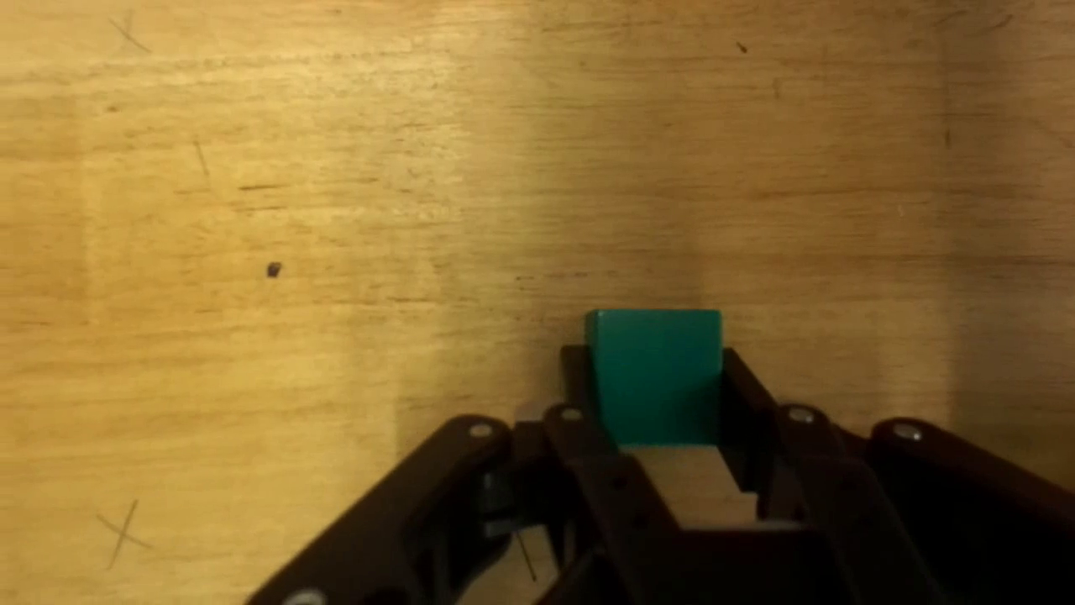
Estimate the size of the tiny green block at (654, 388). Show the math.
Real span ≈ 3.3 cm
Edge pixels: (654, 310), (654, 444)
Span in the image = 444 - 310 = 134 px
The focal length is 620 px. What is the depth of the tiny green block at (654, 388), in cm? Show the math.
Depth = focal length · real span / span in the image = 620 · 3.3 / 134 = 15.3 cm
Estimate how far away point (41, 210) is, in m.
0.175
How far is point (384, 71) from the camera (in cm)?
17.8
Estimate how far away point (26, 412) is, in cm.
17.3
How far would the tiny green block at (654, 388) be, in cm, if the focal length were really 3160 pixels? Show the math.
Depth = focal length · real span / span in the image = 3160 · 3.3 / 134 = 77.8 cm
